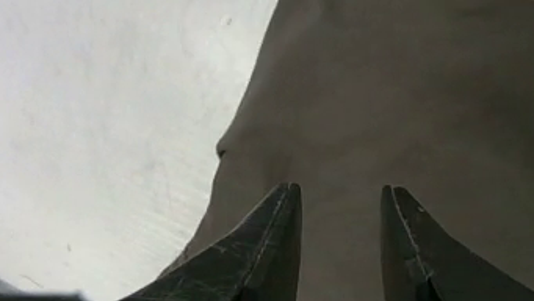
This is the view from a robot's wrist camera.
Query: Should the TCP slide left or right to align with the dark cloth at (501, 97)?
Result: right
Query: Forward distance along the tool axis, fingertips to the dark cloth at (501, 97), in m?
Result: approximately 0.059 m
